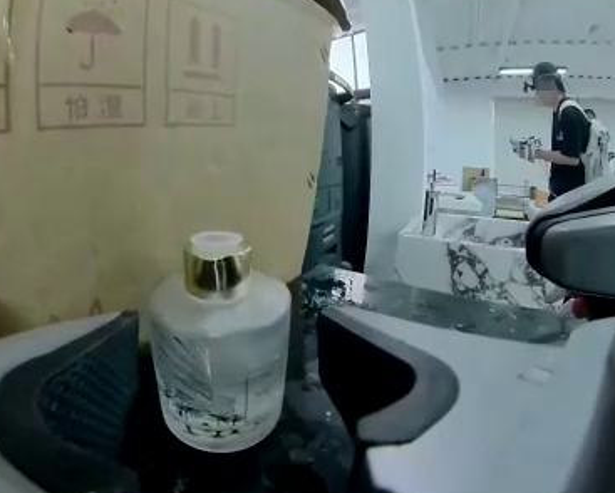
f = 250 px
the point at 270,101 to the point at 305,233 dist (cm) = 15.6
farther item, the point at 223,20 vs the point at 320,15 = point at 320,15
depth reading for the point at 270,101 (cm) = 16.0
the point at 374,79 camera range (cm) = 108.3
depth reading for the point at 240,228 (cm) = 18.3
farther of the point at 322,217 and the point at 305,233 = point at 322,217
